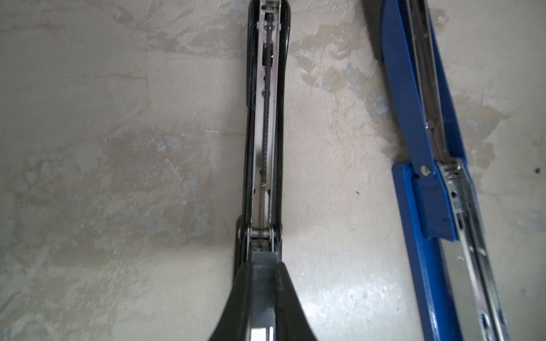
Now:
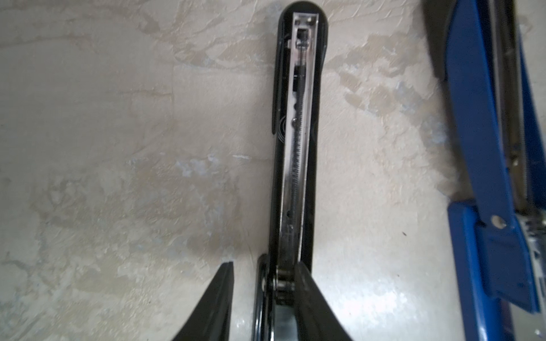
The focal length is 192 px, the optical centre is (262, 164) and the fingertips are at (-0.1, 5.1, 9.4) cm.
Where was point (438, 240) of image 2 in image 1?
[386, 196]
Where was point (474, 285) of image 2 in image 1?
[415, 229]
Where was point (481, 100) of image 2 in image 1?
[404, 71]
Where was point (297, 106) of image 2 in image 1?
[266, 78]
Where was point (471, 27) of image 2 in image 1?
[394, 15]
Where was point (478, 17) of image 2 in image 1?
[398, 6]
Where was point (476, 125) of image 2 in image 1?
[404, 93]
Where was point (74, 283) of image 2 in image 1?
[50, 259]
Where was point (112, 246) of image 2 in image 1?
[89, 221]
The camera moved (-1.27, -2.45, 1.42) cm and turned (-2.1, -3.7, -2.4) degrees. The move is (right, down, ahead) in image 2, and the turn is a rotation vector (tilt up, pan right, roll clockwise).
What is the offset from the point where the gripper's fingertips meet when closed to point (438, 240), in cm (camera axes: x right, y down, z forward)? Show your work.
Same point in image 1: (386, 196)
Lens distortion: small
Without the rotation = (386, 196) rotated by (2.1, 3.7, 2.4) degrees = (402, 196)
Shift in y = 196 - 240 = -44 px
Pixels from centre = 196 - 164 = 32 px
Depth = (focal length · move down - pixels from centre · move ahead) / shift = (192 · (-2.45) - 32 · 1.42) / (-44) = (-470.4 - 45.44) / (-44) = -515.84 / (-44) = 11.7 cm
Right of the camera ≈ 10.9 cm
Down from the camera ≈ 4.3 cm
Offset = (right, down, depth) - fingertips = (10.9, 4.3, 11.7) - (-0.1, 5.1, 9.4) = (11.0, -0.8, 2.3) cm
Between the fingers? no
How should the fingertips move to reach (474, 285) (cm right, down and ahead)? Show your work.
Same point in image 1: (415, 229)
Lens distortion: small
Without the rotation = (415, 229) rotated by (2.1, 3.7, 2.4) degrees = (431, 231)
Shift in y = 231 - 285 = -54 px
Pixels from centre = 231 - 164 = 67 px
Depth = (focal length · move down - pixels from centre · move ahead) / shift = (192 · (-2.45) - 67 · 1.42) / (-54) = (-470.4 - 95.14) / (-54) = -565.54 / (-54) = 10.5 cm
Right of the camera ≈ 11.7 cm
Down from the camera ≈ 6.2 cm
Offset = (right, down, depth) - fingertips = (11.7, 6.2, 10.5) - (-0.1, 5.1, 9.4) = (11.8, 1.1, 1.1) cm
Between the fingers? no
